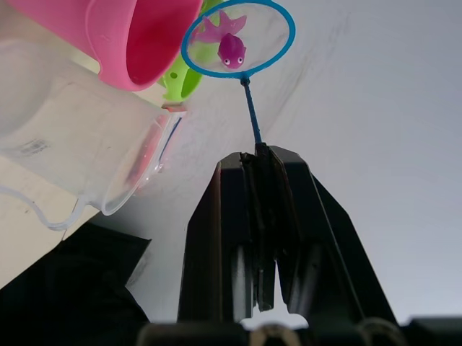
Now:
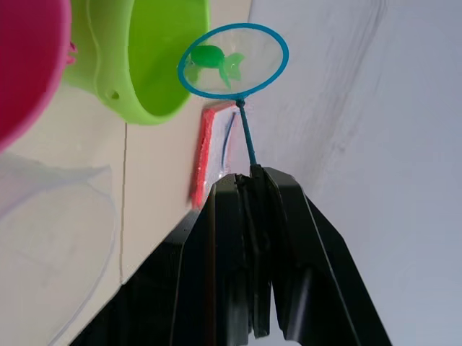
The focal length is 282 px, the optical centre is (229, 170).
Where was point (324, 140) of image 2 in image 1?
hidden
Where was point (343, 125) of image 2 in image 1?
hidden
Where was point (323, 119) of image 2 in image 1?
hidden
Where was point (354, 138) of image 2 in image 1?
hidden
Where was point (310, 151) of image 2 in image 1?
hidden
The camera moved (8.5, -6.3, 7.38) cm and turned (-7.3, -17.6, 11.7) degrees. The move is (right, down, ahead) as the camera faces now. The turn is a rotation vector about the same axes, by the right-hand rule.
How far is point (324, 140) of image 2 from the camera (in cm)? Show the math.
Match in image 1: hidden, so can't triangulate
Depth ≈ 68.0 cm
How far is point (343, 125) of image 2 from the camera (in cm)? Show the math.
Match in image 1: hidden, so can't triangulate
Depth ≈ 63.6 cm
